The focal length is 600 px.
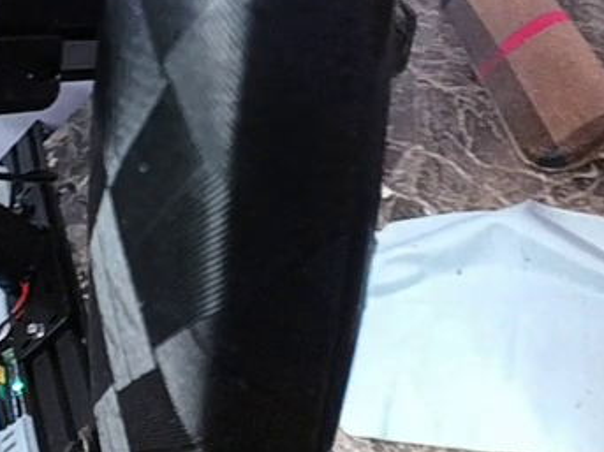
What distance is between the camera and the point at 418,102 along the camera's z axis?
362 mm

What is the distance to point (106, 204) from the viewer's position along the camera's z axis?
0.056 metres

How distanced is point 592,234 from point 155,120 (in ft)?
0.878

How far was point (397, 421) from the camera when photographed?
0.278 metres

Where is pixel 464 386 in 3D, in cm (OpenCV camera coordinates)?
(7.6, 7.4, 26.9)

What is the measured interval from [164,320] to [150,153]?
0.015 metres

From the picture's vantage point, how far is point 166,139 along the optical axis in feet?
0.153

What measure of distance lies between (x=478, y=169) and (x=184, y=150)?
0.294 meters

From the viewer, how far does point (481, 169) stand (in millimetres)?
318

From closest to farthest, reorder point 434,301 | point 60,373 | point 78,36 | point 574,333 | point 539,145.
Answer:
point 78,36
point 574,333
point 539,145
point 434,301
point 60,373

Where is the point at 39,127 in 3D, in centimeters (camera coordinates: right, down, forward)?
(-29.3, -10.9, 62.6)

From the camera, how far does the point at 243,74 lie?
4.3cm

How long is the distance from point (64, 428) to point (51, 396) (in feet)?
0.102

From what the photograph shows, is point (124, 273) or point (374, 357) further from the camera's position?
point (374, 357)

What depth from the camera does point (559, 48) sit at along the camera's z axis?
0.910ft

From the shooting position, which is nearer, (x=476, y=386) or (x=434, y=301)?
(x=476, y=386)

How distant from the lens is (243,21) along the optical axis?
4.1cm

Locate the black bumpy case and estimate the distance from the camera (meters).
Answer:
(240, 143), 0.044 meters

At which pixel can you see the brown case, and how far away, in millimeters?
(529, 55), 287 millimeters
